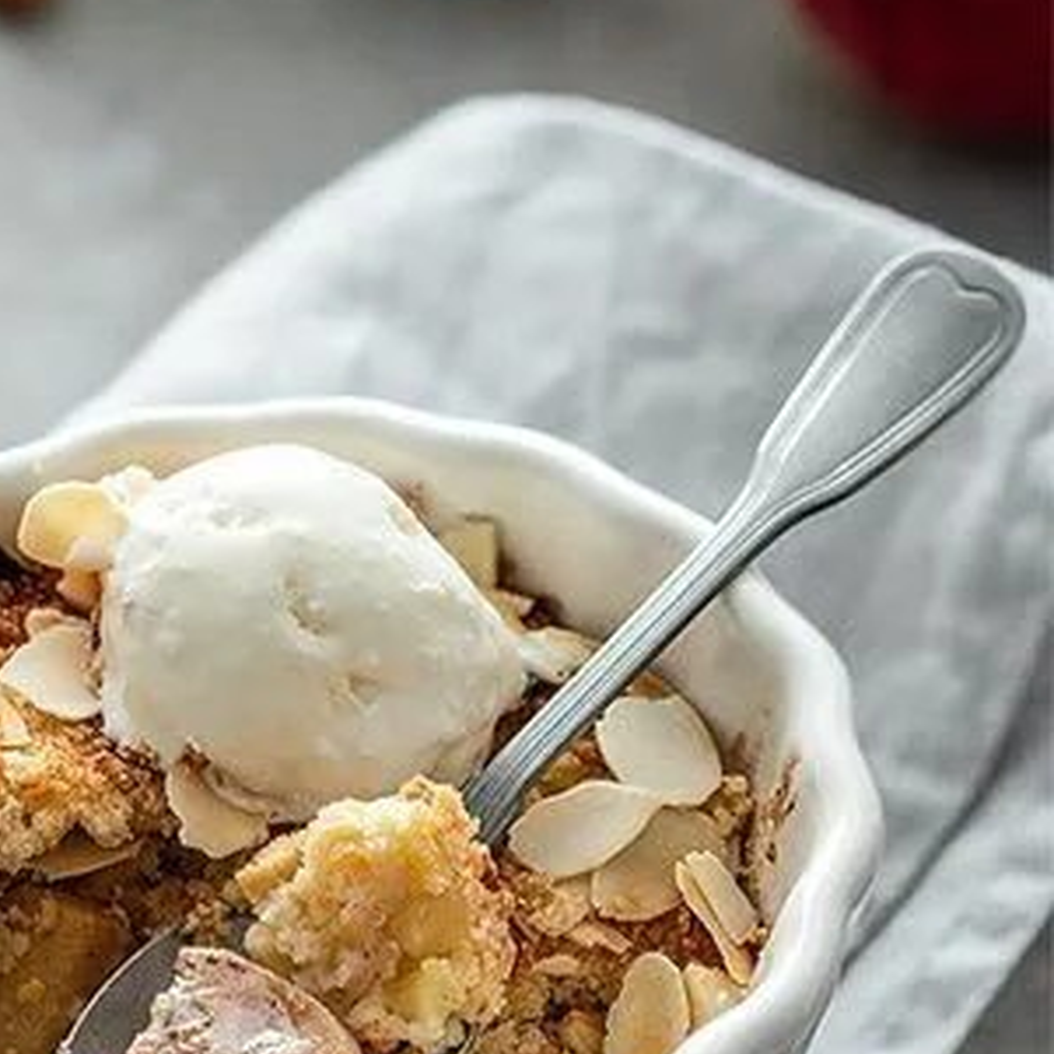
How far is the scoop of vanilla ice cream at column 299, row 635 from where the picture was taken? About 60.1 cm.
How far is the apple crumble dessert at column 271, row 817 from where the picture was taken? About 60.0 cm.
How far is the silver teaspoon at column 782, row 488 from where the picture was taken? About 62.2 cm.
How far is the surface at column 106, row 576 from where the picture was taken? About 62.0 cm.
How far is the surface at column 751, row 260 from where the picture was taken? About 69.3 cm.
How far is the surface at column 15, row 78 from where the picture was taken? About 78.9 cm.
